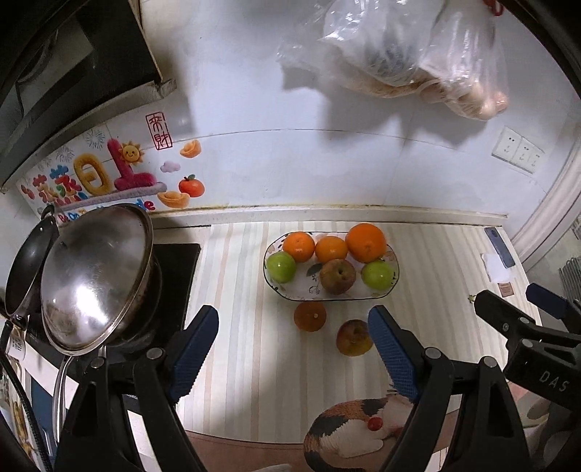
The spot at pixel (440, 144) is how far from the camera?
35.6 cm
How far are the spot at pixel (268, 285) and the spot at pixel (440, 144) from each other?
47.0 cm
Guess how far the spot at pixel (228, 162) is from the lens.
40.7 cm
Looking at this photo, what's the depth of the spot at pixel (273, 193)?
48.1 cm
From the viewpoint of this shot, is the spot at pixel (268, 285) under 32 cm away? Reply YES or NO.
NO
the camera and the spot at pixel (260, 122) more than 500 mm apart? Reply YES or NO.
NO
